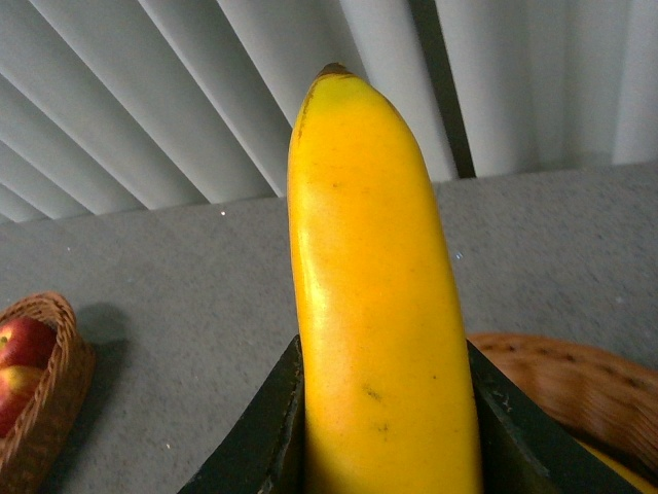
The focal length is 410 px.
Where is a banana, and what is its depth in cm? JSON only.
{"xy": [369, 256], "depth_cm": 7.4}
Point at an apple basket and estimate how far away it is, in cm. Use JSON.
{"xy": [46, 422], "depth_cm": 38.5}
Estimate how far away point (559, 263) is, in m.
0.31
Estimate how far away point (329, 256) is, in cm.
7.5
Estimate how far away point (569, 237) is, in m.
0.32
